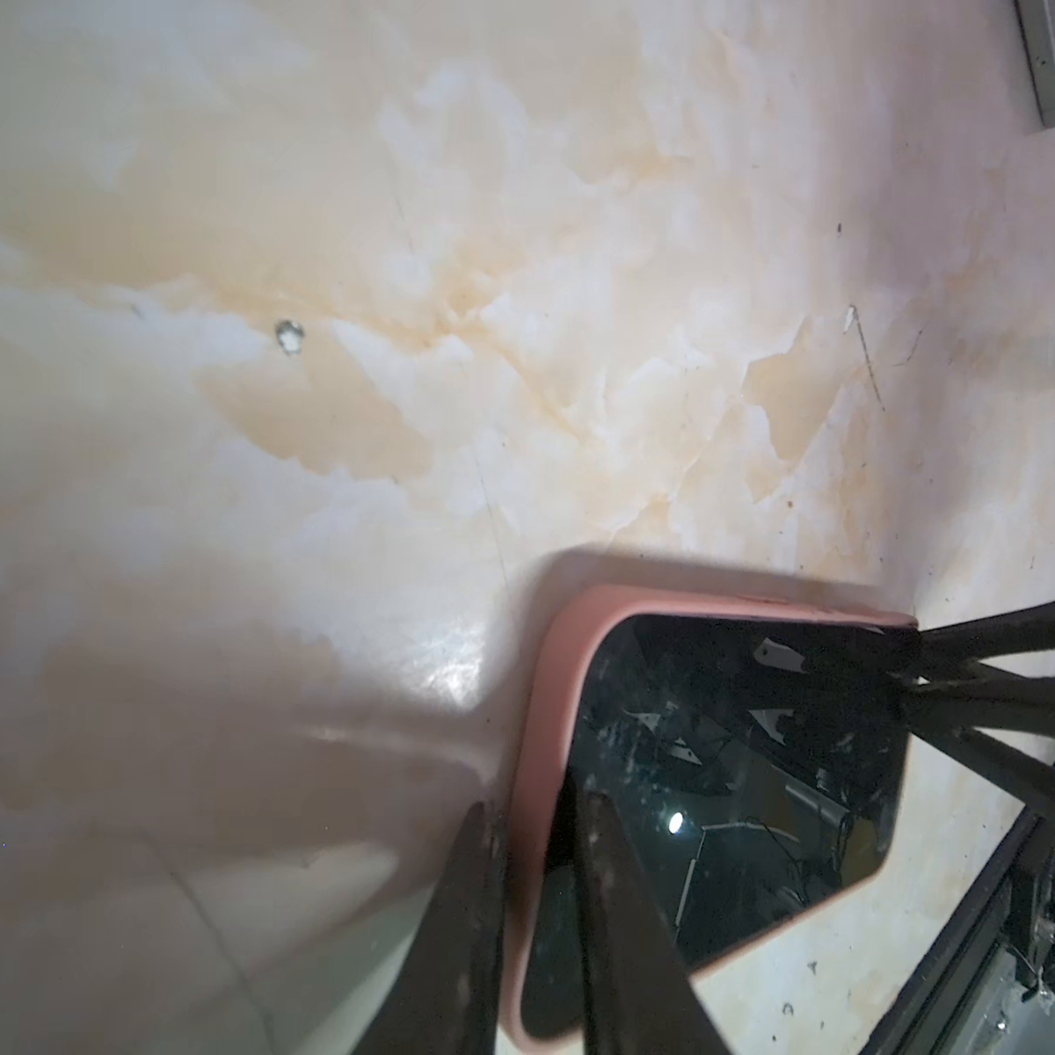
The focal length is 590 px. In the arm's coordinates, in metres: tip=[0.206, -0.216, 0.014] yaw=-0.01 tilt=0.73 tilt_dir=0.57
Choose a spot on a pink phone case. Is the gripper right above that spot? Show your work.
Pink phone case: pixel (535, 776)
Going straight down, the gripper lands at: (531, 844)
Gap right in the picture ≈ 0.000 m
Gap up in the picture ≈ 0.011 m
Picture right, in the arm's axes = (cos(yaw), sin(yaw)) = (cos(-0.01), sin(-0.01)) = (1.000, -0.010)
Picture up, in the arm's axes = (-sin(yaw), cos(yaw)) = (0.010, 1.000)
Move = gap right × picture right + gap up × picture up = 0.000 × (1.000, -0.010) + 0.011 × (0.010, 1.000) = (0.000, 0.011) m
Target = tip + move = (0.206, -0.216) + (0.000, 0.011) = (0.206, -0.205) m
Length of the move = √(0.000² + 0.011²) = 0.011 m
Lined up (within 0.02 m)? 0.011 < 0.02, so yes
